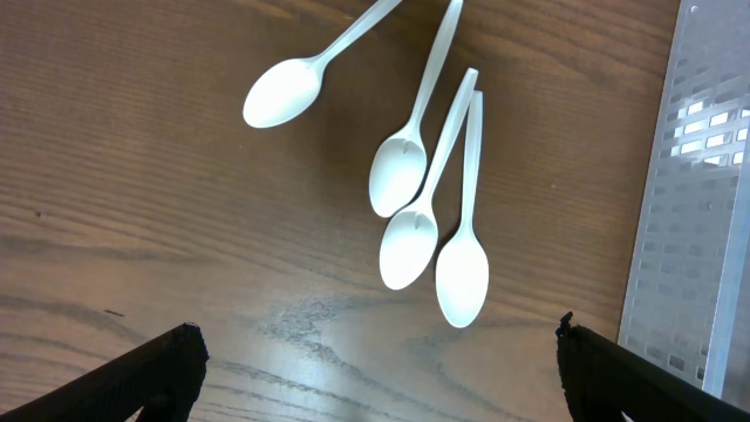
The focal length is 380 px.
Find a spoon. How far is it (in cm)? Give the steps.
Pixel: (410, 238)
Edges: (393, 289), (464, 77)
Span in the image = √((464 − 393)² + (289 − 77)²) = 224 px
Real span ≈ 16.4 cm
Depth = focal length × real span ÷ span in the image = 380 × 16.4 ÷ 224 = 27.8 cm
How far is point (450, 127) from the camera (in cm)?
27.8
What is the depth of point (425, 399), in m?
0.28
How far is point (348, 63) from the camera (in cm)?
27.6
